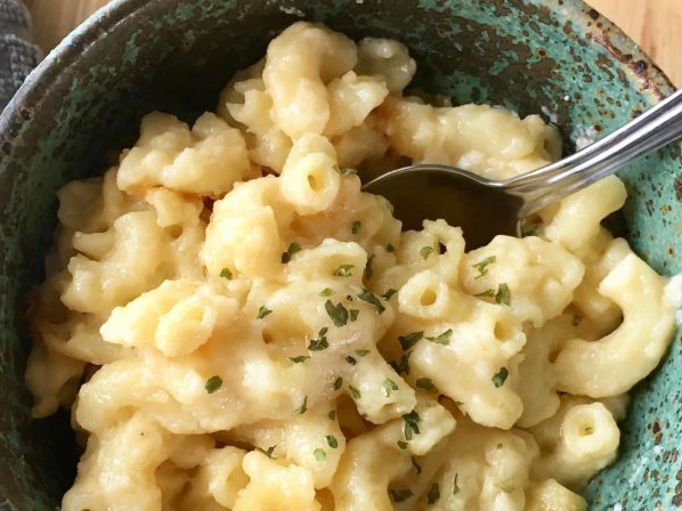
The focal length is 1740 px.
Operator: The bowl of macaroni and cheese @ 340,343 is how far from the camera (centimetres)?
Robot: Around 29.6 centimetres.
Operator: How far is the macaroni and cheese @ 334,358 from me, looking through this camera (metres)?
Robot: The depth is 0.296 metres.
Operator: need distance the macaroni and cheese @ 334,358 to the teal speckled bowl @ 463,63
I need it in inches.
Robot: Around 2.7 inches.
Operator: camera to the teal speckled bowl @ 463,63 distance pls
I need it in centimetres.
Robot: Its depth is about 32.7 centimetres.
